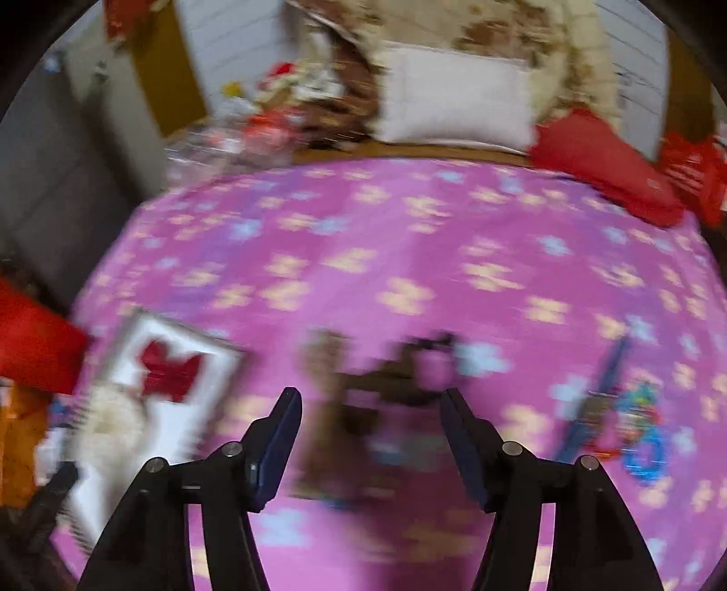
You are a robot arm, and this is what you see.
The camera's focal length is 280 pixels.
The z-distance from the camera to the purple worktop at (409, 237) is 320 millimeters.
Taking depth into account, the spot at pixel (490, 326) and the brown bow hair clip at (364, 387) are 128 millimeters apart.
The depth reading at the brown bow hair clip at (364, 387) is 226 millimeters.
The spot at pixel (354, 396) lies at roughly 223 millimeters from the camera.
